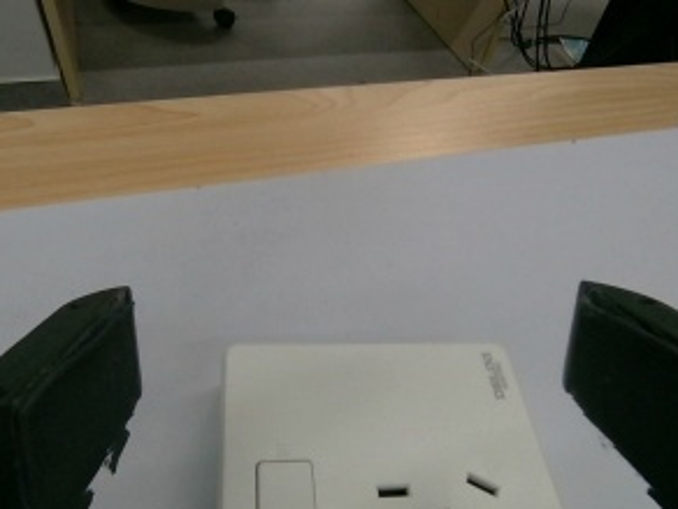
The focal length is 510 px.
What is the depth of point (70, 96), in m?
1.232
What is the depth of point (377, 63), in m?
1.537
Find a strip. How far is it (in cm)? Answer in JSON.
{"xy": [388, 454], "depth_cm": 13.0}
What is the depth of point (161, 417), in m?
0.154
